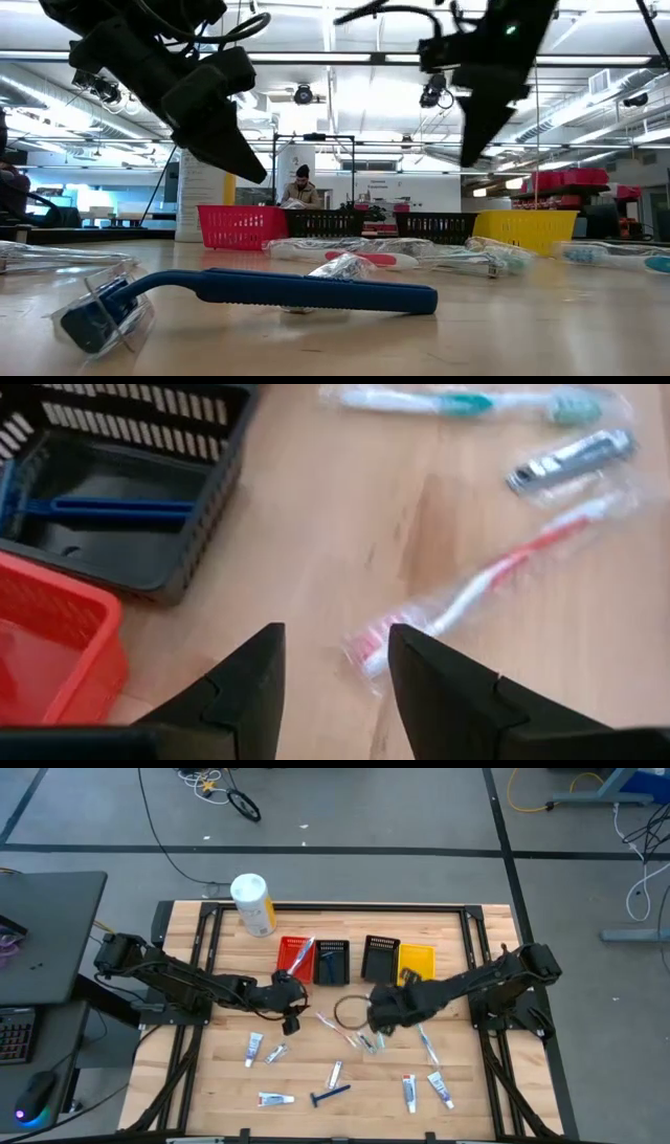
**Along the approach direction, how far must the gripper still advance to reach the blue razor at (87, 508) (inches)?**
About 4.8 inches

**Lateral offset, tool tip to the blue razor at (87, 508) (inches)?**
Left 4.8 inches

